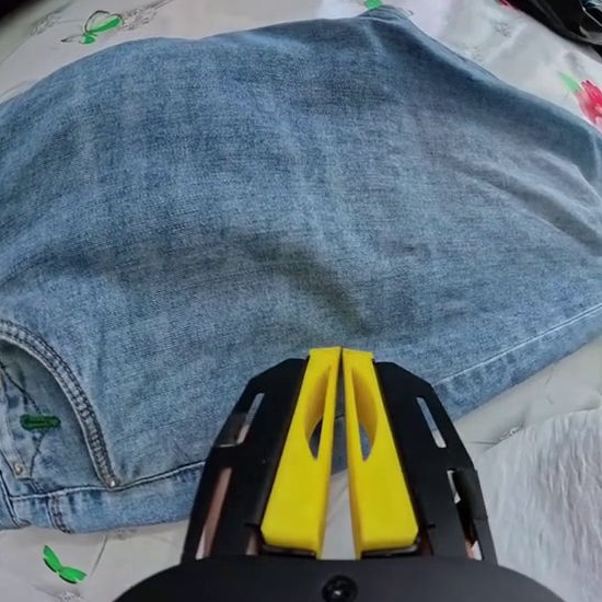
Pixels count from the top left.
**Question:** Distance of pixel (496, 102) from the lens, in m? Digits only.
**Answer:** 0.215

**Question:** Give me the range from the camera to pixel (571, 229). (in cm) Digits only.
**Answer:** 22.7

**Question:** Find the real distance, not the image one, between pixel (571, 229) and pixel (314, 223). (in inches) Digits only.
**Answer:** 10.2

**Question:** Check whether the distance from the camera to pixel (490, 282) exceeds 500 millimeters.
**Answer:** nope

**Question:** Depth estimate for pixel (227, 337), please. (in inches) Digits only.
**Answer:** 7.0

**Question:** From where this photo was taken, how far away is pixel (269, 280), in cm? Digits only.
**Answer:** 18.2

